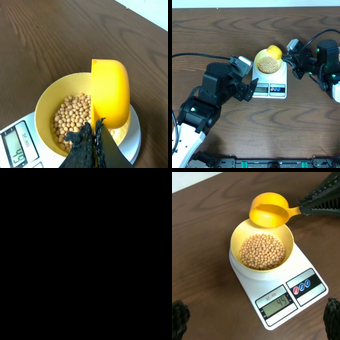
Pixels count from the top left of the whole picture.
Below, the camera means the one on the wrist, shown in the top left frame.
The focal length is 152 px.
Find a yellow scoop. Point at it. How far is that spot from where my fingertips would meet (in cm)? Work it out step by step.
Where the fingertips would meet: at (88, 138), depth ≈ 9.5 cm
Yellow scoop: at (111, 94), depth ≈ 11.0 cm
Ahead = object depth - fingertip depth = 11.0 - 9.5 = 1.5 cm
Right of the fingertips ≈ 1.7 cm
Down from the fingertips ≈ -2.7 cm
Distance = √(ahead² + right² + down²) = √(1.5² + 1.7² + (-2.7)²) = 3.5 cm
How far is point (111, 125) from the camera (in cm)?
11.8
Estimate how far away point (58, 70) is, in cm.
34.1
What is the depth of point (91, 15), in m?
0.477
